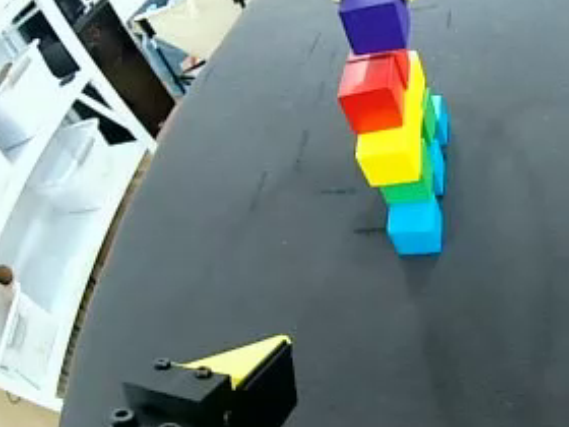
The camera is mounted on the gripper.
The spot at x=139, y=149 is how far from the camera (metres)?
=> About 1.813 m.
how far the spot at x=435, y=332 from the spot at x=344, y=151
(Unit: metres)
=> About 0.180 m.
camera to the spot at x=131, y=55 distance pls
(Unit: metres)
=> About 1.879 m.
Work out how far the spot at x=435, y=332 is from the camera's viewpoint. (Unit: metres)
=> About 0.245 m.
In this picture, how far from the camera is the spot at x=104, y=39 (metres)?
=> About 1.731 m.
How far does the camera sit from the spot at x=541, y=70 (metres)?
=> About 0.318 m.
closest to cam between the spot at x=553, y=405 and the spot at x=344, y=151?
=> The spot at x=553, y=405.
